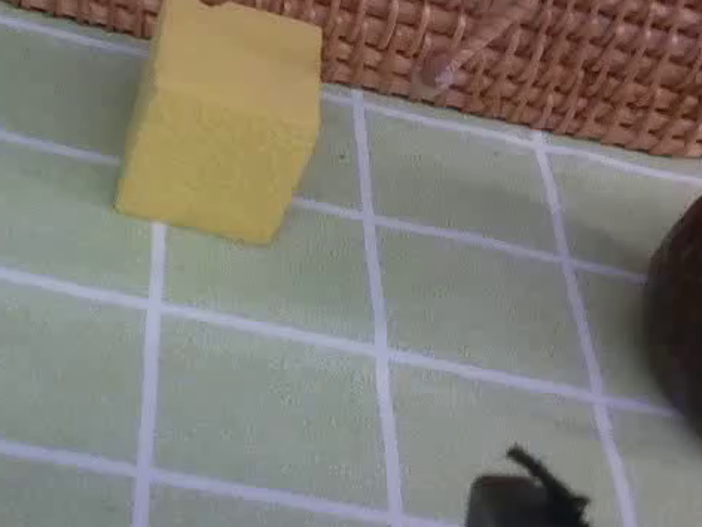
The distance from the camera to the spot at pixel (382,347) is 11.1 inches.
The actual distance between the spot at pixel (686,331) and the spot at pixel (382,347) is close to 2.3 inches.
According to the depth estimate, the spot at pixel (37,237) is 10.5 inches from the camera.
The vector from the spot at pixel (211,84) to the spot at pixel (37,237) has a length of 1.9 inches.
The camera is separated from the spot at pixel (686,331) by 10.8 inches.
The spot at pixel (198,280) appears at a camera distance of 10.8 inches.
